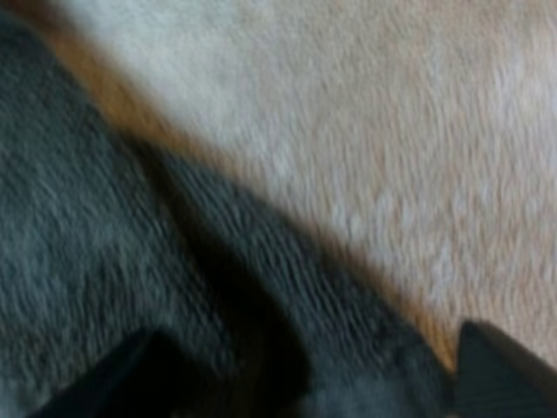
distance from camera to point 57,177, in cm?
11.2 cm
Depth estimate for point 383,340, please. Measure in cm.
11.5 cm
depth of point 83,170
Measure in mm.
112 mm
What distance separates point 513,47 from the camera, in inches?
6.1 in
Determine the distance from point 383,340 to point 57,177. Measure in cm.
7.8 cm
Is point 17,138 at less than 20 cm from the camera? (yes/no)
Yes
